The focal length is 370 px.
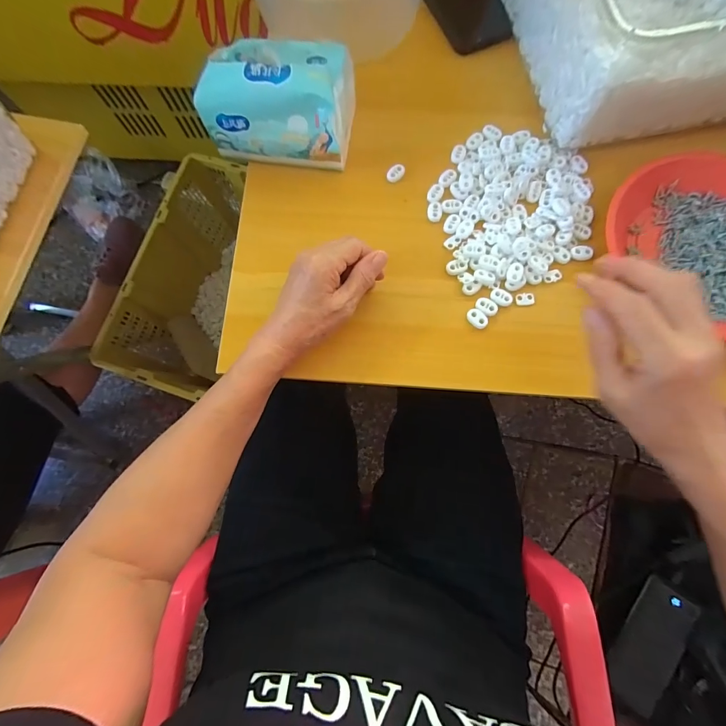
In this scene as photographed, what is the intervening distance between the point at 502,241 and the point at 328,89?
0.729ft

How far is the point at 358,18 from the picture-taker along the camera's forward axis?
44.9 centimetres

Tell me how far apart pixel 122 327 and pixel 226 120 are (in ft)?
1.666

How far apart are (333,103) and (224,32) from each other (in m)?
0.442

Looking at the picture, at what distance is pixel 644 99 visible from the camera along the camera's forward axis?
0.329m

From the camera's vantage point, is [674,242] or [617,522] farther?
[617,522]

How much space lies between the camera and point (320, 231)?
398 mm

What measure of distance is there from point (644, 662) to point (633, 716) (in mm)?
64

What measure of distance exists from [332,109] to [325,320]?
207mm

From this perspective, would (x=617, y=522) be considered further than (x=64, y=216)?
No

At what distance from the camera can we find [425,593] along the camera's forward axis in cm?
37.6

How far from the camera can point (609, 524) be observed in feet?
1.686

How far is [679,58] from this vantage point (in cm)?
31.9

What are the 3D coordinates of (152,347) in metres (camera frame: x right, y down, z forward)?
(-0.469, -0.036, 0.816)

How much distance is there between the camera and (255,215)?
39.5cm

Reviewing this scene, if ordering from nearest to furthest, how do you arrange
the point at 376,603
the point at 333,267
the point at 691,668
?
the point at 333,267 → the point at 376,603 → the point at 691,668

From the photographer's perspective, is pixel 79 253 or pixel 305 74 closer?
pixel 305 74

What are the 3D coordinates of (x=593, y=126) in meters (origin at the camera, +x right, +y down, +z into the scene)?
(0.229, -0.235, 0.365)

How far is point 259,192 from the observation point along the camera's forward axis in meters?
0.402

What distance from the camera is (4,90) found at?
30.60 inches

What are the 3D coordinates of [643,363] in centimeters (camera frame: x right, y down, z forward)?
(19.1, 0.1, 24.9)

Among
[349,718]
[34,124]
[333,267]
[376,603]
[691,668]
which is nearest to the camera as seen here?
[349,718]

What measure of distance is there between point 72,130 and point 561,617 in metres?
0.764
